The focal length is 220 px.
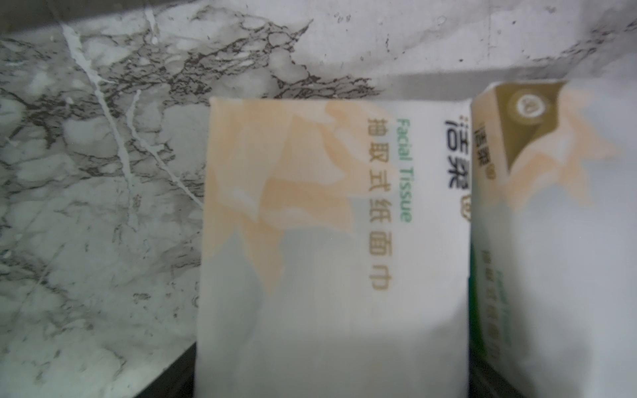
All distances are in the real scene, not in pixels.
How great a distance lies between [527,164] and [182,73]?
0.159 meters

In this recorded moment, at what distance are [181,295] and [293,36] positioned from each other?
14.3cm

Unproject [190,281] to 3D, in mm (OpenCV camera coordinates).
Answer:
(-69, 38, 114)

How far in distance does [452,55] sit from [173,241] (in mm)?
176

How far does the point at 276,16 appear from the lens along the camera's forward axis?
0.411ft

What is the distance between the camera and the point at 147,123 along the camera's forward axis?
122 millimetres

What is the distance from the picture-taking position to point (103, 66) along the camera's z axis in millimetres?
125

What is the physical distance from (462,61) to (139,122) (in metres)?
0.180

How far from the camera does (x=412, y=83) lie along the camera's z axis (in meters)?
0.120

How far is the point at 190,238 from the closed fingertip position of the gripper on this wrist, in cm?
8.0

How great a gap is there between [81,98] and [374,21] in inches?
6.61

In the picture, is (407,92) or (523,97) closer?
(523,97)

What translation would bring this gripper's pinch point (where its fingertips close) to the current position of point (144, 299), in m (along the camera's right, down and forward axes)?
(-0.092, -0.004, 0.019)

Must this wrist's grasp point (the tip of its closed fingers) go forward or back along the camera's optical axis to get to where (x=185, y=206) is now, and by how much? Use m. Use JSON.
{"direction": "forward", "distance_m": 0.022}

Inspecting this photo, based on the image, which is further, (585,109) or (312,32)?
(312,32)

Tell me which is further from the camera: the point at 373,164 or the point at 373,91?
the point at 373,91

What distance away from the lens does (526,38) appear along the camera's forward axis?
12.1cm

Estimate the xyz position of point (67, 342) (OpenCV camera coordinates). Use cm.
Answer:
(-13.1, 6.6, 11.3)

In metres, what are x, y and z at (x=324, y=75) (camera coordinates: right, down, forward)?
(0.000, -0.065, 0.122)

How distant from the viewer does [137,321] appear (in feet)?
0.370

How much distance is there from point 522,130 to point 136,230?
167 mm

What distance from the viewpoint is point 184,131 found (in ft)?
0.397

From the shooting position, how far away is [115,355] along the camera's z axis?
11.2 centimetres

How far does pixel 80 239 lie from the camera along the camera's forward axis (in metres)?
0.117

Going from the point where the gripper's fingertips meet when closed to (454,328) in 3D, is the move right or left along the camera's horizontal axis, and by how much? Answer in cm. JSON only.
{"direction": "right", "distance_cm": 3.5}
